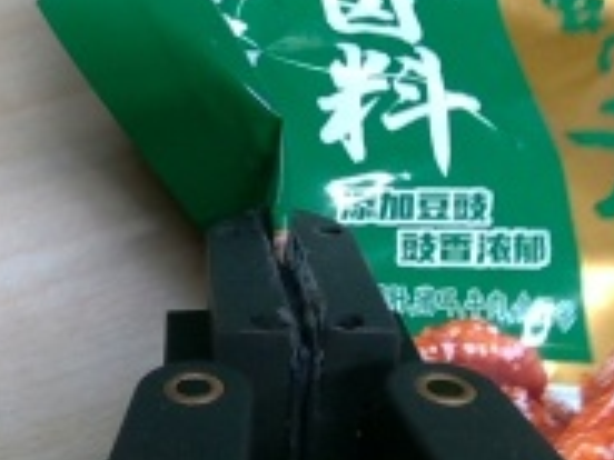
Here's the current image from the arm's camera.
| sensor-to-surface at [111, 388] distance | 119 mm |
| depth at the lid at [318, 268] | Not visible |
